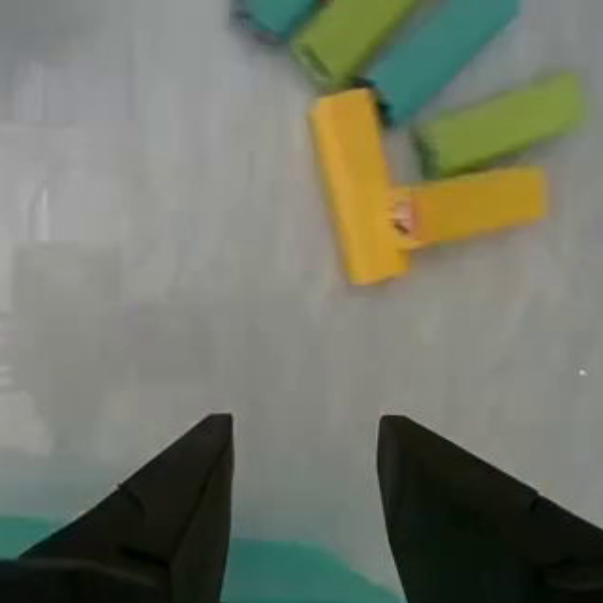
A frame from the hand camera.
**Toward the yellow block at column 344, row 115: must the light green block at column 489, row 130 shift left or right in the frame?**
Left.

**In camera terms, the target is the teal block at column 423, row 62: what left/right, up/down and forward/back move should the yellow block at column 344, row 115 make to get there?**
Right by 0.032 metres, up by 0.023 metres, forward by 0.004 metres.

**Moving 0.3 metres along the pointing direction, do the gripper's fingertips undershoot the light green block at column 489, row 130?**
No.

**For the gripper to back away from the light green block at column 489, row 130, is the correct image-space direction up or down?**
Down.

